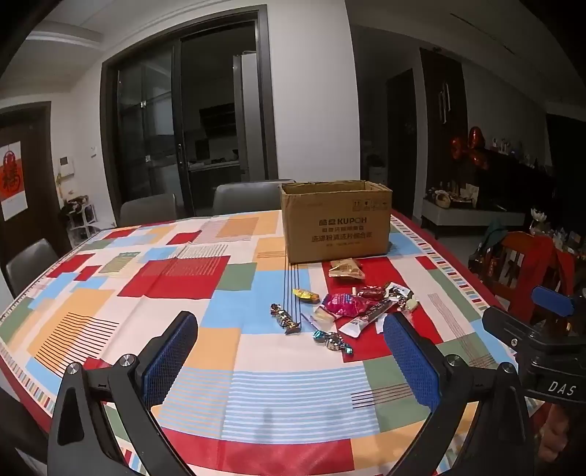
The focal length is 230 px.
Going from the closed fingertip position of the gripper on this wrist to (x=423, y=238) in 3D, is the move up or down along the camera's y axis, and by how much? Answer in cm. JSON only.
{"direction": "up", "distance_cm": 6.4}

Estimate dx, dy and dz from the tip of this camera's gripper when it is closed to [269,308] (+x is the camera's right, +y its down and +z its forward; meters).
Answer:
(-0.033, 0.061, 0.225)

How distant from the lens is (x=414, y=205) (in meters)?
2.65

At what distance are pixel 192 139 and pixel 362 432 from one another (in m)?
4.11

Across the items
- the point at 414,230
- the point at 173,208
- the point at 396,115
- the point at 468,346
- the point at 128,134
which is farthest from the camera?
the point at 396,115

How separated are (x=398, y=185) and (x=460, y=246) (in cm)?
146.2

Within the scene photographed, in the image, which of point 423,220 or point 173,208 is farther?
point 423,220

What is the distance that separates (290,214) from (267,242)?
0.18 metres

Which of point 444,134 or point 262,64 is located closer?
point 262,64

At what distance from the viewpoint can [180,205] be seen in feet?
5.64

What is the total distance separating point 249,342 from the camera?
299mm

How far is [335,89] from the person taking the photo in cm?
124.7

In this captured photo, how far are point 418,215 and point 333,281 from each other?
2.69 meters

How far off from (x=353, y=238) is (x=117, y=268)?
653mm

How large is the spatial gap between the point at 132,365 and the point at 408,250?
0.58 m

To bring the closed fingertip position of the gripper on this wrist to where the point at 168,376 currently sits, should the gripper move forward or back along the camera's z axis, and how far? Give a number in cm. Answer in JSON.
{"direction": "back", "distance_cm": 6.0}

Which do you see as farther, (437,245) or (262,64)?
(262,64)

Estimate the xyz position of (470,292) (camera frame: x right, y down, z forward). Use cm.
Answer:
(35.8, 8.5, 33.8)

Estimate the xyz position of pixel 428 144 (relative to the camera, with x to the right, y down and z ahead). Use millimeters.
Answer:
(1599, -1206, 2041)

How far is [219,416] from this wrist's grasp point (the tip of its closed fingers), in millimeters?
184

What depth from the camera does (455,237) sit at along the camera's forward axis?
84.41 inches

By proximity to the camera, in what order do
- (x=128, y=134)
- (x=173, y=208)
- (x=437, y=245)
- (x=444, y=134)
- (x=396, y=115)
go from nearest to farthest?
(x=437, y=245) < (x=173, y=208) < (x=128, y=134) < (x=444, y=134) < (x=396, y=115)

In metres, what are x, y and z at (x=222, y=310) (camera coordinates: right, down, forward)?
(-0.116, 0.105, 0.365)

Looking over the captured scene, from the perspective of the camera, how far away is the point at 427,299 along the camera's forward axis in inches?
13.59

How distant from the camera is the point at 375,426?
0.563 ft

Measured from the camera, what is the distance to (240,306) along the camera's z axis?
0.38 m

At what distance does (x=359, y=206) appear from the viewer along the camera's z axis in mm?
438
